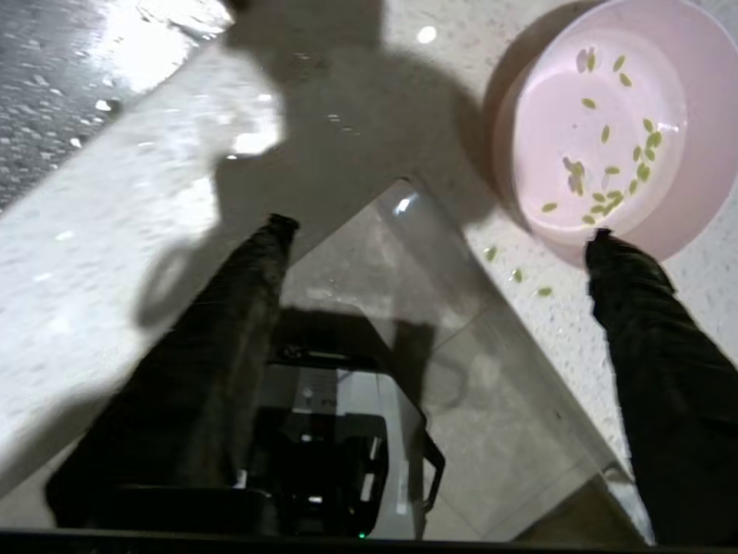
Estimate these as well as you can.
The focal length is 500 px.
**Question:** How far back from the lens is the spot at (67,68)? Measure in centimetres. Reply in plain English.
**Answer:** The z-distance from the camera to the spot at (67,68) is 39.5 cm.

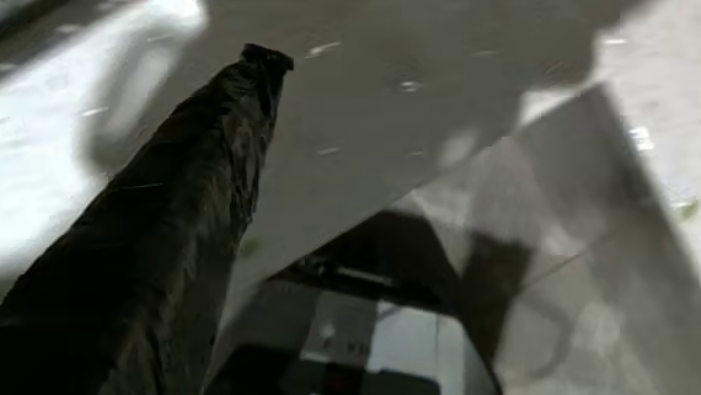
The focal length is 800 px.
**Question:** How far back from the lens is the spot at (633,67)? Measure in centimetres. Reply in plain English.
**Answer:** The z-distance from the camera to the spot at (633,67) is 29.1 cm.

